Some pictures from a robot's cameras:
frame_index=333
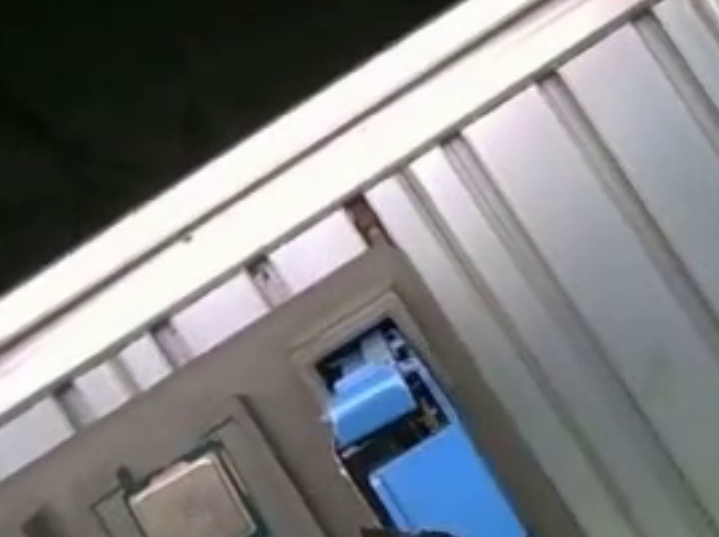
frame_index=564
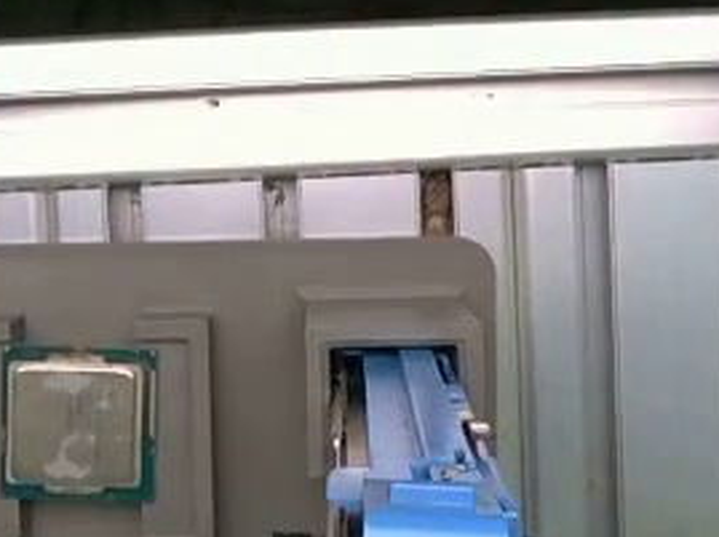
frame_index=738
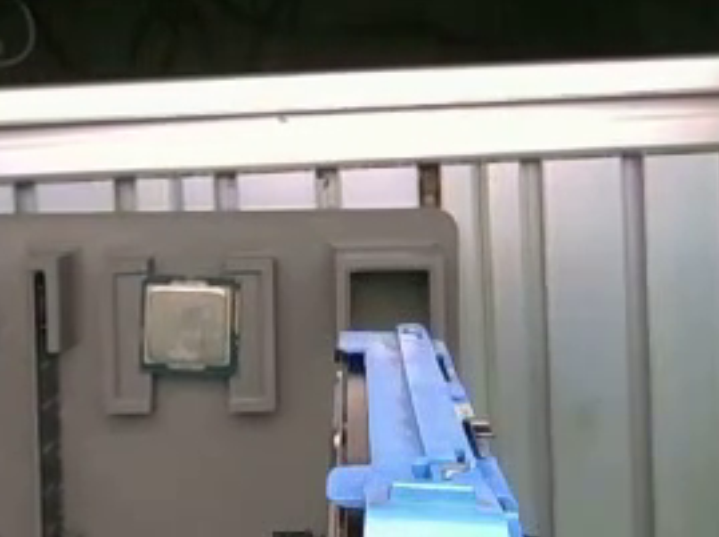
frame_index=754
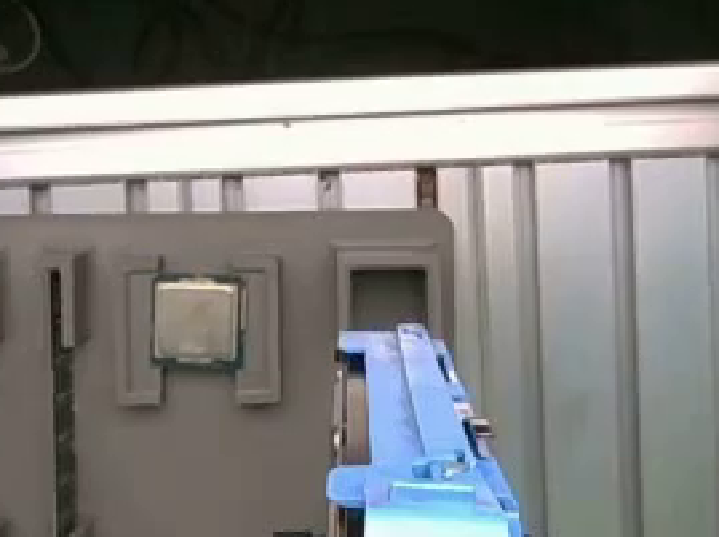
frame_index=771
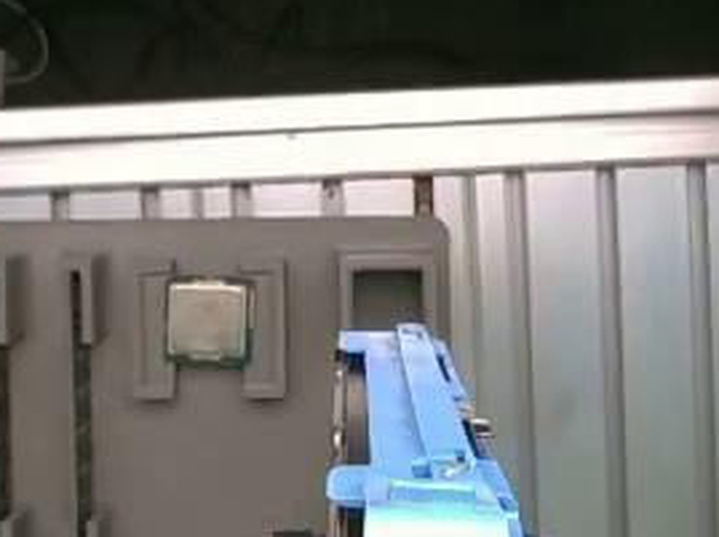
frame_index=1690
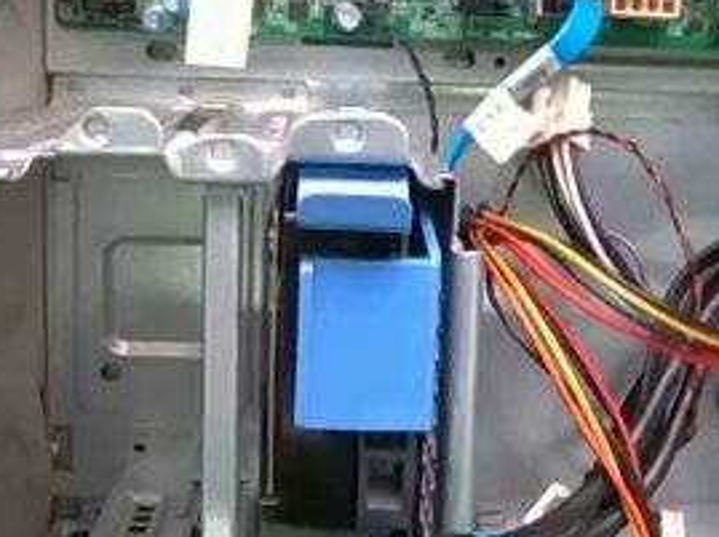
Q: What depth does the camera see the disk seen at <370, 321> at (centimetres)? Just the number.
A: 15.9
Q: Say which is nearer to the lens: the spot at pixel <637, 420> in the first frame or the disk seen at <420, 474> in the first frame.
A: disk seen at <420, 474> in the first frame
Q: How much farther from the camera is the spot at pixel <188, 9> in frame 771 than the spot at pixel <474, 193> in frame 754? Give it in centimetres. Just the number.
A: 84.4
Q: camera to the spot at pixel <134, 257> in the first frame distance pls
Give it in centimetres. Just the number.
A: 36.7
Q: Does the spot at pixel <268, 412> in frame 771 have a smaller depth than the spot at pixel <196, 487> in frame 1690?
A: no
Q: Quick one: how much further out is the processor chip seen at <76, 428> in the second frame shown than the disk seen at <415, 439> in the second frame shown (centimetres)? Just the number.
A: 8.0
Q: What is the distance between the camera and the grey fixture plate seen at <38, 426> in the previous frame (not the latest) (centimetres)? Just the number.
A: 46.1
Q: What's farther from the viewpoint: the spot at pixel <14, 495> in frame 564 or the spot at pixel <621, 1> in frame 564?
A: spot at pixel <621, 1> in frame 564
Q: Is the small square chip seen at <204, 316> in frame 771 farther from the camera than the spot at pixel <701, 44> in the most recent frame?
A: yes
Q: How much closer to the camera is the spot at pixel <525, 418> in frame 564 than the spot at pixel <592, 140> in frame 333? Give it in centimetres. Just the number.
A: 8.4
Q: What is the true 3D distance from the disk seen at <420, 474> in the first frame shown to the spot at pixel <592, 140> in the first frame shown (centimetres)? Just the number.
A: 19.2
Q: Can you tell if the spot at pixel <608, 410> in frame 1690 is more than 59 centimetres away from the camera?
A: no
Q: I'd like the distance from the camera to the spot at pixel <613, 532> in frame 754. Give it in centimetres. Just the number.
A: 45.4
